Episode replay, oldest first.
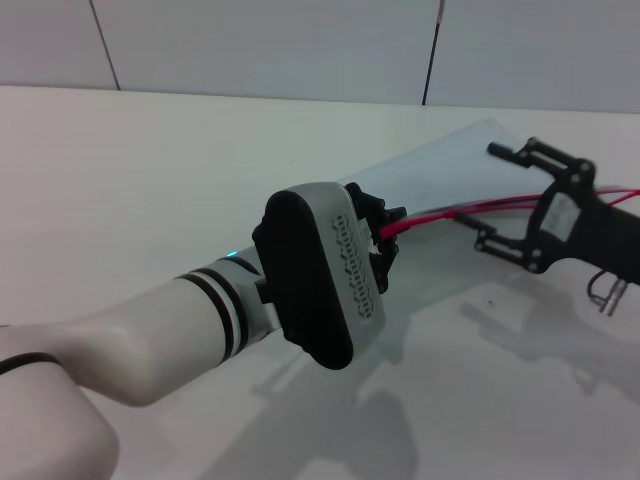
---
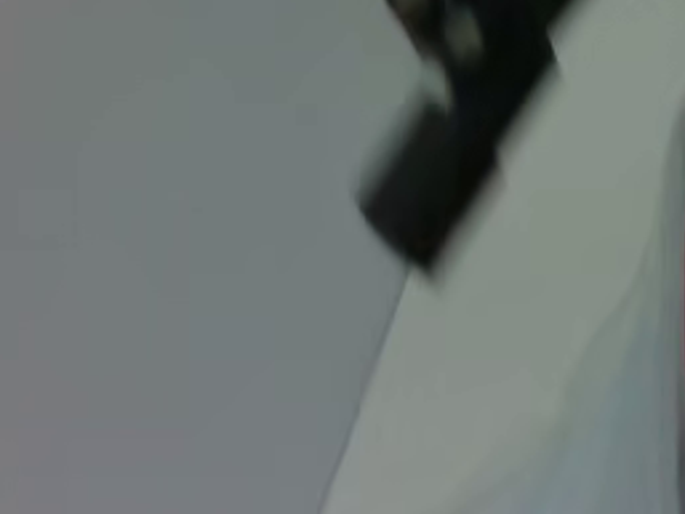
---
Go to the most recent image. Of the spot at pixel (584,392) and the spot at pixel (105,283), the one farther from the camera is the spot at pixel (105,283).
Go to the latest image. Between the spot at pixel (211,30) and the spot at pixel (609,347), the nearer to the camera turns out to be the spot at pixel (609,347).
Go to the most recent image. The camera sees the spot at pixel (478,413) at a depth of 558 mm.
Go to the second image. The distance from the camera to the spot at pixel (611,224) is 564 mm.
